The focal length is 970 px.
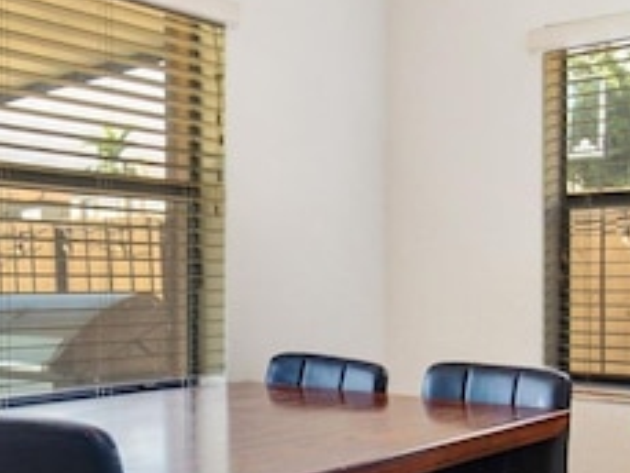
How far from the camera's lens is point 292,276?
342cm

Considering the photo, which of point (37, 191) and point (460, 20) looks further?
point (460, 20)

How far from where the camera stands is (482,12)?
3731 millimetres

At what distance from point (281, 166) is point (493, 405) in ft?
4.13

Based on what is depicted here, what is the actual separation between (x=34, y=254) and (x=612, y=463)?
2.06m

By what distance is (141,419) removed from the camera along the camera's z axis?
7.20ft

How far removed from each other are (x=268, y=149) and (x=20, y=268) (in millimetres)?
1100

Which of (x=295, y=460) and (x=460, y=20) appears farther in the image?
(x=460, y=20)

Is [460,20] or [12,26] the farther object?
[460,20]

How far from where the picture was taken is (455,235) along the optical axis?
3.74 meters

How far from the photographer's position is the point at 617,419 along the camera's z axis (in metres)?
3.36

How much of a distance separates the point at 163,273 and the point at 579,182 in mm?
1529

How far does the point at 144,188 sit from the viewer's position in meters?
2.93

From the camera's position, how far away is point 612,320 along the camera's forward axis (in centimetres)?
345

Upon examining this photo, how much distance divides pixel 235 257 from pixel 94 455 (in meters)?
1.96

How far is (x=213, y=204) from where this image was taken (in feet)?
10.4

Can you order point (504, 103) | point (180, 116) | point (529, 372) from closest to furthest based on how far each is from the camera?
point (529, 372) < point (180, 116) < point (504, 103)

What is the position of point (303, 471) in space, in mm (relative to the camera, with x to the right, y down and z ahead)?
(-19, 386, 1562)

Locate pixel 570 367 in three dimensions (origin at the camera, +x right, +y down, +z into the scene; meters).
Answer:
(0.90, 0.47, 3.53)

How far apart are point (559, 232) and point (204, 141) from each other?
1331 mm

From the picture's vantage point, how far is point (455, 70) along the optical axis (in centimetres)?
379

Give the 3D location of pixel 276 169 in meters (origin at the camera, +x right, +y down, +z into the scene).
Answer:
(-0.14, -0.23, 3.37)

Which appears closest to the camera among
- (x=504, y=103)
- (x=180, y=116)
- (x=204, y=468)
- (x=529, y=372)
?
(x=204, y=468)
